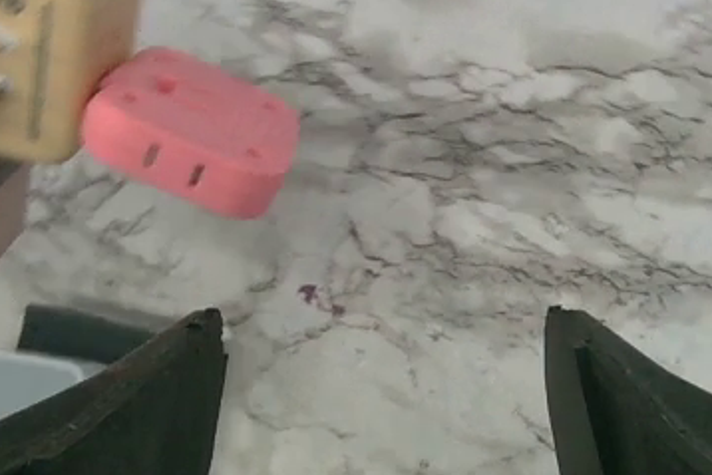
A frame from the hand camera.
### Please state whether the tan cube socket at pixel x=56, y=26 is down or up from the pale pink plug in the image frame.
Up.

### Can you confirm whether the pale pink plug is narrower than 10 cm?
Yes.

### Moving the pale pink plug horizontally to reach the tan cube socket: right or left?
Left.

